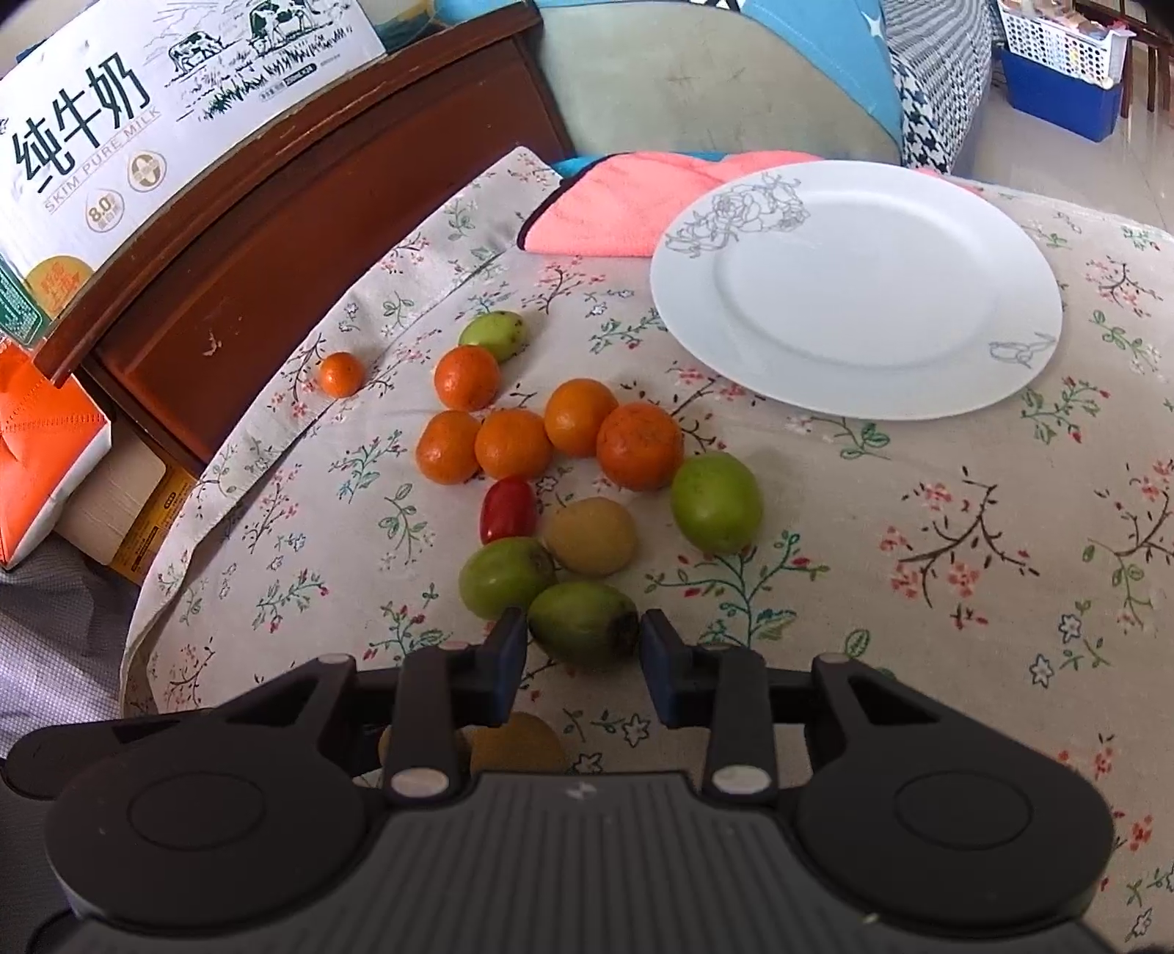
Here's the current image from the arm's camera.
Relative to the white plate at [853, 289], how far left/right, up/down and forward/back is the red tomato at [511, 505], using the camera's directions? -> Left by 15.3 cm / down by 9.9 cm / back by 1.4 cm
Across the image, toward the pink cloth at [617, 210], which way does the white plate at [853, 289] need to go? Left or right? -> Left
What is the camera-frame offset (left/right, up/down, forward/back) of the green fruit at [715, 488] relative to the floral cloth at [992, 555]? -> Left by 9.2 cm / up by 2.1 cm / forward by 2.5 cm
Vertically in the frame, which direction is the pink cloth at [617, 210] from the floral cloth at [992, 555]: down or up? -> Up
Compared with the pink cloth at [617, 210], is the green fruit at [715, 488] farther from the camera or closer to it? -> Closer
At a 5 cm opening, is the green fruit at [715, 488] too wide for the gripper fingers? -> No
